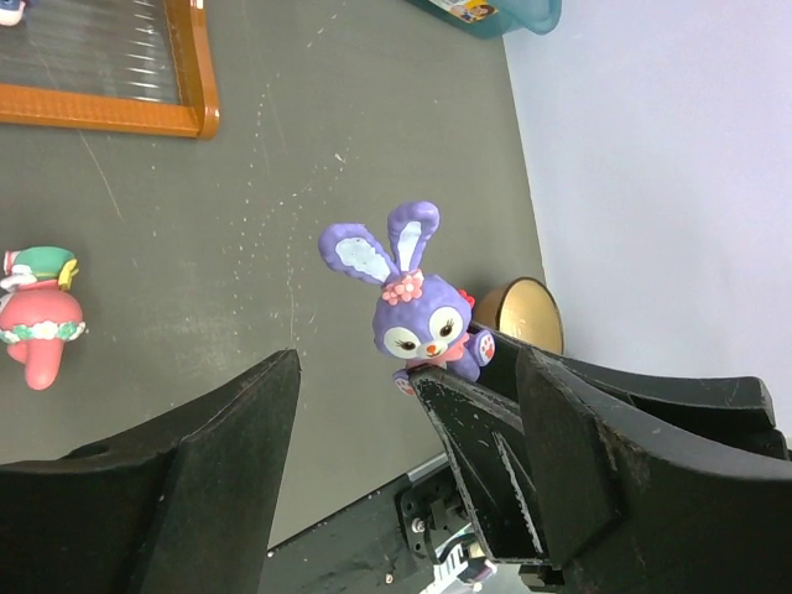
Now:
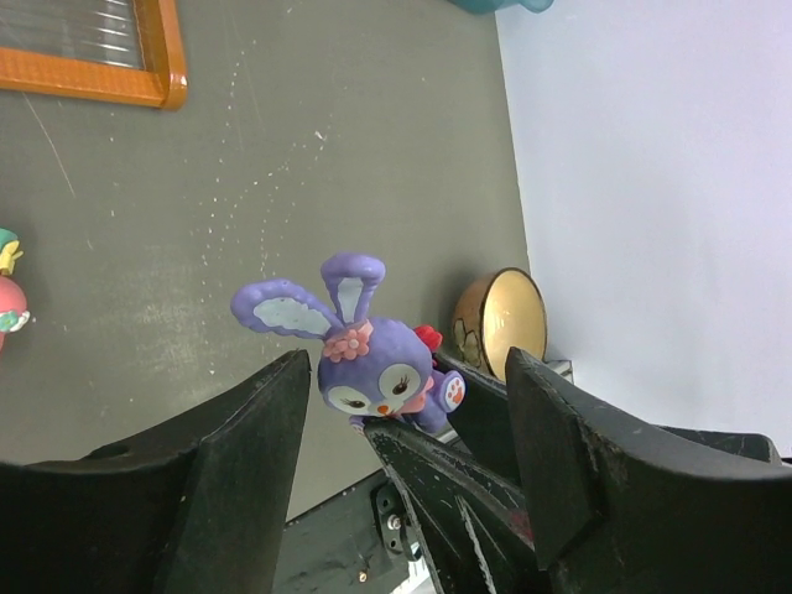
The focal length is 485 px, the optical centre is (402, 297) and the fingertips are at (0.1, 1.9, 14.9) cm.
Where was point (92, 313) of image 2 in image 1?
[137, 325]
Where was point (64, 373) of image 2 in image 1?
[114, 379]
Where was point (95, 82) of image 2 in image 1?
[140, 117]
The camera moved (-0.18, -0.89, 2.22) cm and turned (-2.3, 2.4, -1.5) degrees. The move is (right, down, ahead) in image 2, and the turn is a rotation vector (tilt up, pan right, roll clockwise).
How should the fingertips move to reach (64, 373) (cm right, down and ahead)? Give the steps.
Match in image 1: (114, 379)
Lens distortion: small
Without the rotation = (114, 379) rotated by (2.3, -2.4, 1.5) degrees = (86, 353)
Shift in x = 86 - 64 = 22 px
Pixels from centre = 86 - 402 = -316 px
Depth = (focal length * move right - pixels from centre * move ahead) / shift = (485 * (-0.18) - (-316) * 2.22) / 22 = (-87.3 - (-701.52)) / 22 = 614.22 / 22 = 27.9 cm
Right of the camera ≈ -19.7 cm
Down from the camera ≈ 4.4 cm
From the fingertips = (right, down, depth) - fingertips = (-19.7, 4.4, 27.9) - (0.1, 1.9, 14.9) = (-19.8, 2.5, 13.0) cm
Between the fingers? no
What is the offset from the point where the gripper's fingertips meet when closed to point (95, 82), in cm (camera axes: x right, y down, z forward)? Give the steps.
Match in image 1: (140, 117)
Lens distortion: small
Without the rotation = (140, 117) rotated by (2.3, -2.4, 1.5) degrees = (114, 82)
Shift in x = 114 - 95 = 19 px
Pixels from centre = 114 - 402 = -288 px
Depth = (focal length * move right - pixels from centre * move ahead) / shift = (485 * (-0.18) - (-288) * 2.22) / 19 = (-87.3 - (-639.36)) / 19 = 552.06 / 19 = 29.1 cm
Right of the camera ≈ -18.7 cm
Down from the camera ≈ -13.1 cm
From the fingertips = (right, down, depth) - fingertips = (-18.7, -13.1, 29.1) - (0.1, 1.9, 14.9) = (-18.8, -15.0, 14.2) cm
Between the fingers? no
